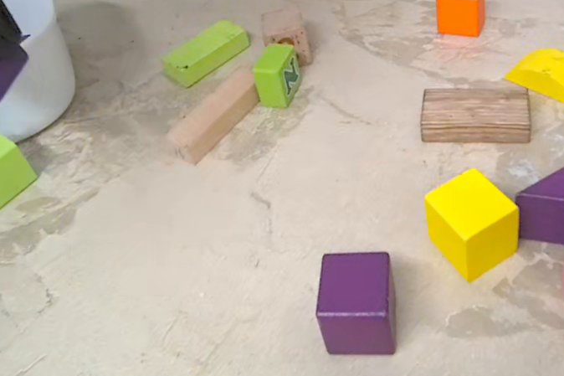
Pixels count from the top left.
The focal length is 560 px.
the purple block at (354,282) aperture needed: 3.1 centimetres
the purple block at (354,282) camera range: 23.6 centimetres
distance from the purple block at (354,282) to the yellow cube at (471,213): 6.0 centimetres
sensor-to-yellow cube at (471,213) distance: 25.1 centimetres
